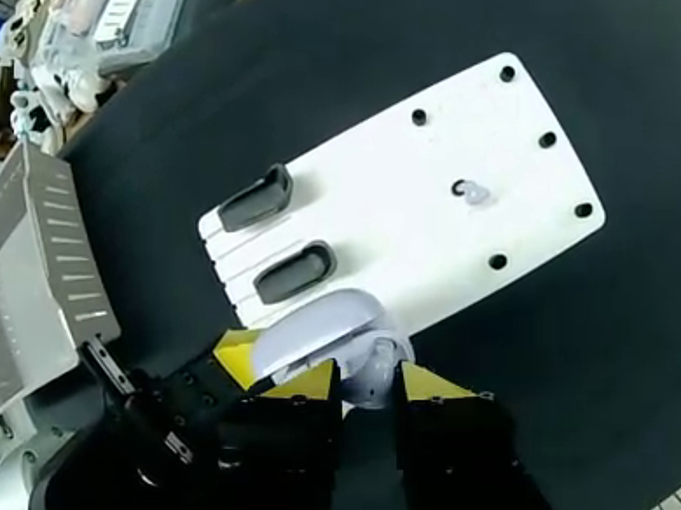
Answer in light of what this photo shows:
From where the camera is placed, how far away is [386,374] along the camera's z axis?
0.11 m

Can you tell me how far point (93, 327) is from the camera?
295 millimetres

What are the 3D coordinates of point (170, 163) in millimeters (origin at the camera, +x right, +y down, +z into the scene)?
(-161, -82, 312)

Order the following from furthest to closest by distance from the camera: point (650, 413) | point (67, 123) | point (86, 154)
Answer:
point (67, 123), point (86, 154), point (650, 413)

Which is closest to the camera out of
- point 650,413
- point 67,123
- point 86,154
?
point 650,413

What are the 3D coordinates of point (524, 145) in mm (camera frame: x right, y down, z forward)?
(138, -81, 243)

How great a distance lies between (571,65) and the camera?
23.5 centimetres

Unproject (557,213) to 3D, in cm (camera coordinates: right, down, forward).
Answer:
(16.3, -2.8, 24.1)

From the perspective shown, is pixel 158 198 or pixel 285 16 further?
pixel 158 198

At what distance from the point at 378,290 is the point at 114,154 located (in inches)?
11.97

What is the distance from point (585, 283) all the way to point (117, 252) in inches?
17.01

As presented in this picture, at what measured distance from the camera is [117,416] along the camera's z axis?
136 mm

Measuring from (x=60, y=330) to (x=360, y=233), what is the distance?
0.927 ft

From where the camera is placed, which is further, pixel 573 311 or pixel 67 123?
pixel 67 123

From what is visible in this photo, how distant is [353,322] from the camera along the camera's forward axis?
0.359ft

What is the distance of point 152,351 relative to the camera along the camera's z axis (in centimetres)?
32.7

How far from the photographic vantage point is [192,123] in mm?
305

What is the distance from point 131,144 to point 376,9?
0.889 ft

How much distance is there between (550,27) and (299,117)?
0.774 ft

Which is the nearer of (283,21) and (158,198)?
(283,21)

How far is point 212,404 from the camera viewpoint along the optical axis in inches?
5.42

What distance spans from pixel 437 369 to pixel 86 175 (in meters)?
0.41

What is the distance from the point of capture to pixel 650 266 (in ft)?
0.76
